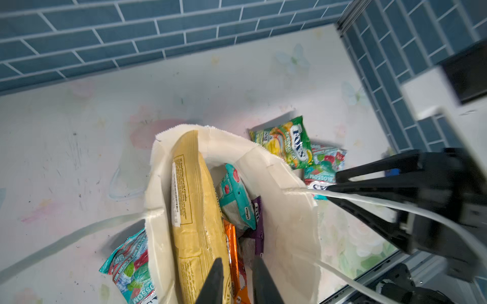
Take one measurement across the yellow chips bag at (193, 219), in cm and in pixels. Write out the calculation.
Actual size ≈ 5.5 cm
Opposite edges: (172, 223), (221, 215)
Size in the image = sqrt((221 - 172)^2 + (223 - 215)^2) = 50 px
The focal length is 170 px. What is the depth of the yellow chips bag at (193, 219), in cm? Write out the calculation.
Distance from the camera = focal length * actual size / size in the image = 170 * 5.5 / 50 = 18.7 cm
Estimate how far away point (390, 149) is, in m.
0.562
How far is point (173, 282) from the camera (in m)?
0.176
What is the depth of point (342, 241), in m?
0.475
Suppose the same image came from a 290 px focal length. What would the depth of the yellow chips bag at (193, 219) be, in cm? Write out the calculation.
Distance from the camera = focal length * actual size / size in the image = 290 * 5.5 / 50 = 31.9 cm
